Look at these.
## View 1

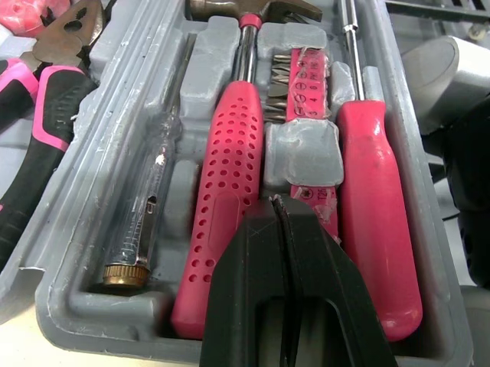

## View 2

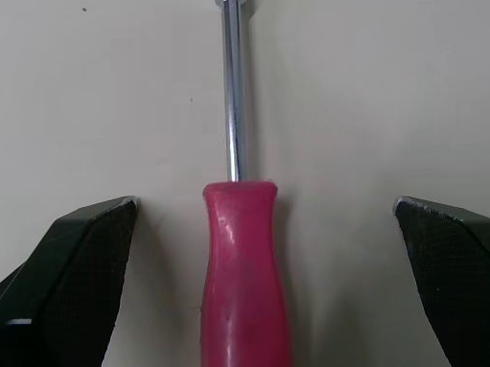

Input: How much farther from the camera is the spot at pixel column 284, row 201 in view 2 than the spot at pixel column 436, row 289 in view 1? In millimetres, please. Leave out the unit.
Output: 21
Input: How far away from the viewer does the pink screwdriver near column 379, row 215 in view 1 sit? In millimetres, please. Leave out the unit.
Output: 91
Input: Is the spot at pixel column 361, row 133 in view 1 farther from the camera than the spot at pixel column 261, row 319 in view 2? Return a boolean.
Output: true
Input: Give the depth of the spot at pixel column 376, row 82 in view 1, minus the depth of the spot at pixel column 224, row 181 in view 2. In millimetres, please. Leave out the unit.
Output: 32
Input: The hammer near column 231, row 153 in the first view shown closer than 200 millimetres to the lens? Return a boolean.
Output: true
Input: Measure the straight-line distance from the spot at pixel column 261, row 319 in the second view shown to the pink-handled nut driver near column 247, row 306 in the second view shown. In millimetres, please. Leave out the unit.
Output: 4
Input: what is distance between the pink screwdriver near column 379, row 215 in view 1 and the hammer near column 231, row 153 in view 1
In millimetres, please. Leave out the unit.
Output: 51
